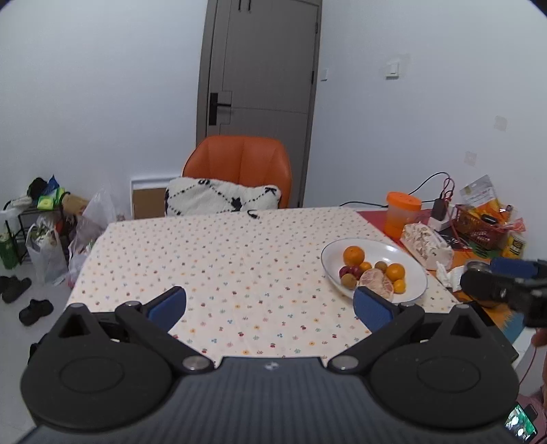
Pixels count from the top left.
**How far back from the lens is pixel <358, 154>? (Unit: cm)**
142.8cm

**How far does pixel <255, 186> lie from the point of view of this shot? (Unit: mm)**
1113mm

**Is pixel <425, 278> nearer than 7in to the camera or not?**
no

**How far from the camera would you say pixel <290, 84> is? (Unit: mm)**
1704mm

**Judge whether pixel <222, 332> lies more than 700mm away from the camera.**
no

